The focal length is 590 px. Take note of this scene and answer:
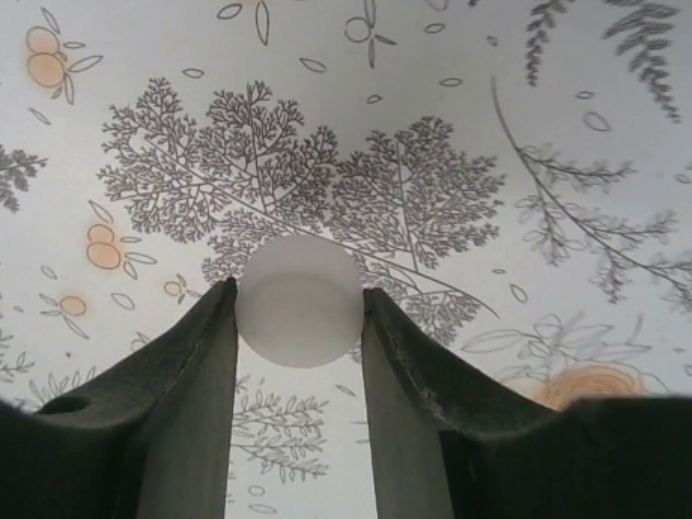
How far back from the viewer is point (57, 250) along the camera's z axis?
0.606ft

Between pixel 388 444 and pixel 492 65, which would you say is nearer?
pixel 388 444

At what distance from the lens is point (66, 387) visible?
0.701 ft

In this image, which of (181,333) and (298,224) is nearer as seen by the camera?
(181,333)

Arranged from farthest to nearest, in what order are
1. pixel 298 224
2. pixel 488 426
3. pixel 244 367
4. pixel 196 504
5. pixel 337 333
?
pixel 244 367
pixel 298 224
pixel 337 333
pixel 196 504
pixel 488 426

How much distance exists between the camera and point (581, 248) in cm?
19.0

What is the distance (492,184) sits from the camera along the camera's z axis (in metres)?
0.178

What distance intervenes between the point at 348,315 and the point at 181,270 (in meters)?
0.075

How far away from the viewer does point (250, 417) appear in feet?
0.732

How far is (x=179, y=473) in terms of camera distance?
0.079 m

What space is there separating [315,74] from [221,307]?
73mm

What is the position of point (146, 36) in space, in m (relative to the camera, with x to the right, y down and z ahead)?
(-0.054, -0.060, 0.152)

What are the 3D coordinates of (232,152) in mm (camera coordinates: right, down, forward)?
(-33, -31, 170)

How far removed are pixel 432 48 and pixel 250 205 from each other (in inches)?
2.73

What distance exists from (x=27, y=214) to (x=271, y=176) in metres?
0.078

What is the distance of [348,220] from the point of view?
0.599 feet

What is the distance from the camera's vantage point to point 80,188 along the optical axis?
174mm

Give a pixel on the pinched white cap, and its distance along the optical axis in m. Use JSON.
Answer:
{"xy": [300, 300], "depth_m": 0.134}
